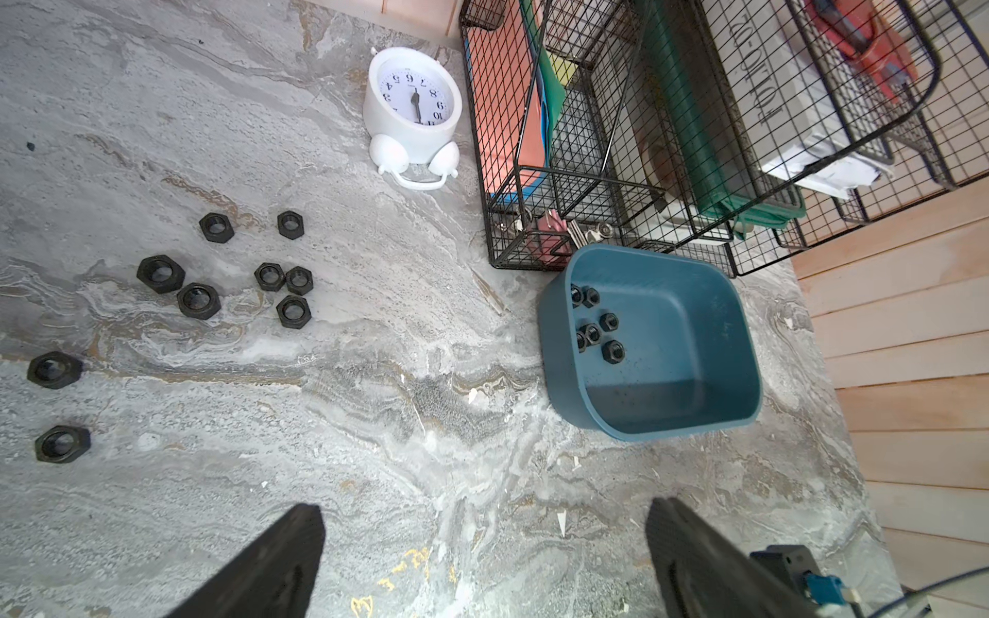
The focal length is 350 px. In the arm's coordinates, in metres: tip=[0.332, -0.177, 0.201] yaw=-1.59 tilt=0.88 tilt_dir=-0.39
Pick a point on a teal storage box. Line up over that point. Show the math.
Teal storage box: pixel (675, 363)
Where the gripper would land: (384, 469)
Error right in the picture: about 0.320 m
Error up in the picture: about 0.100 m
Picture right, in the arm's axes = (cos(yaw), sin(yaw)) = (cos(-1.59), sin(-1.59)) = (-0.019, -1.000)
Picture up, in the arm's axes = (-sin(yaw), cos(yaw)) = (1.000, -0.019)
Move = error right * picture right + error up * picture up = 0.320 * (-0.019, -1.000) + 0.100 * (1.000, -0.019) = (0.094, -0.322) m
Target = tip + move = (0.332, -0.177) + (0.094, -0.322) = (0.426, -0.499) m
Distance to move = sqrt(0.094^2 + (-0.322)^2) = 0.335 m
Lined up before moving (within 0.02 m)? 0.335 >= 0.02, so no
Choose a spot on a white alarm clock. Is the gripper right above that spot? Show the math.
White alarm clock: pixel (413, 107)
Where the gripper would land: (384, 469)
Error right in the picture: about -0.007 m (measured in the arm's xy plane; from this camera angle, the point appears right of the landing spot)
Error up in the picture: about 0.292 m
Picture right, in the arm's axes = (cos(yaw), sin(yaw)) = (cos(-1.59), sin(-1.59)) = (-0.019, -1.000)
Picture up, in the arm's axes = (-sin(yaw), cos(yaw)) = (1.000, -0.019)
Move = error right * picture right + error up * picture up = -0.007 * (-0.019, -1.000) + 0.292 * (1.000, -0.019) = (0.292, 0.001) m
Target = tip + move = (0.332, -0.177) + (0.292, 0.001) = (0.624, -0.176) m
Distance to move = sqrt(0.292^2 + 0.001^2) = 0.292 m
Lined up (within 0.02 m)? 0.292 >= 0.02, so no
